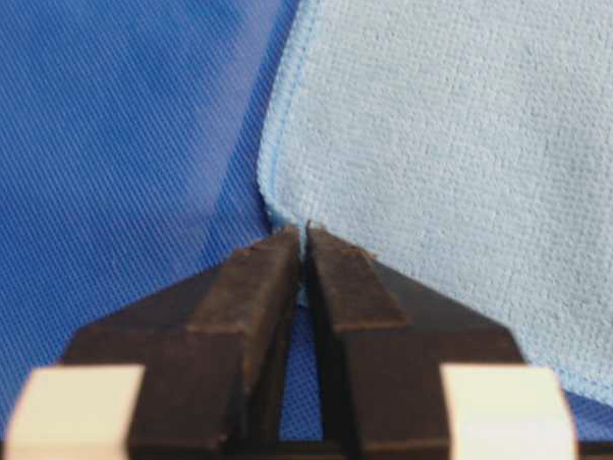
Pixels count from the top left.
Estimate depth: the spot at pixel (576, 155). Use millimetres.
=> about 147 mm
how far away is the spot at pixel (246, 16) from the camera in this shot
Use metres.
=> about 0.157 m
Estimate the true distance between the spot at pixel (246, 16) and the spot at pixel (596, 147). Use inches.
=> about 3.4 in
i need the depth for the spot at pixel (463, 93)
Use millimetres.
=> about 151 mm
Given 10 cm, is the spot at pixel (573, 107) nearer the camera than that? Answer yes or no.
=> no
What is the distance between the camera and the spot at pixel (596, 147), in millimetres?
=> about 140 mm
